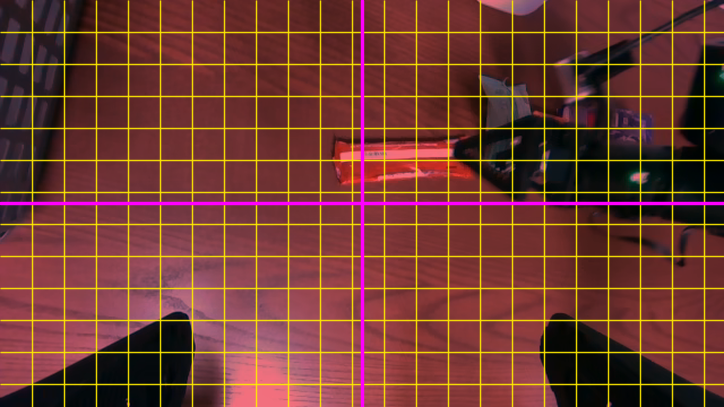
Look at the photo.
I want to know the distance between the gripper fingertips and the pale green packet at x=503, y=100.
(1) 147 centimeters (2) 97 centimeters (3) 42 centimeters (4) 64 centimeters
(3)

